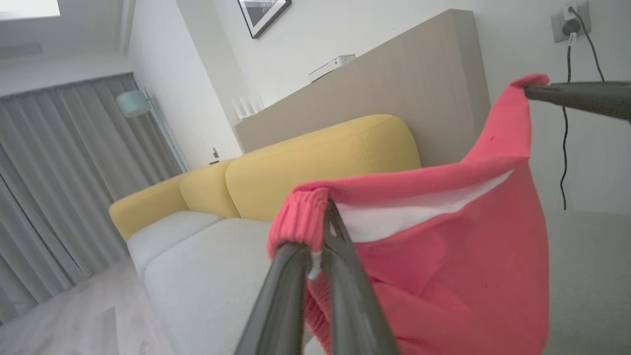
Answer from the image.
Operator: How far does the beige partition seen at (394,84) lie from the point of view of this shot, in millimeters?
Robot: 858mm.
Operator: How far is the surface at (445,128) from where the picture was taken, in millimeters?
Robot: 801mm.
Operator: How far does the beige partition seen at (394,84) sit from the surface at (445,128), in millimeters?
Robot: 237mm.
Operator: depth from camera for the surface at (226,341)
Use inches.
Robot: 20.8in.
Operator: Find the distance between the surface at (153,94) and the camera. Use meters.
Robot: 2.708m.
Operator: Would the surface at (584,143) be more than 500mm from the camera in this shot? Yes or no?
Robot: Yes.
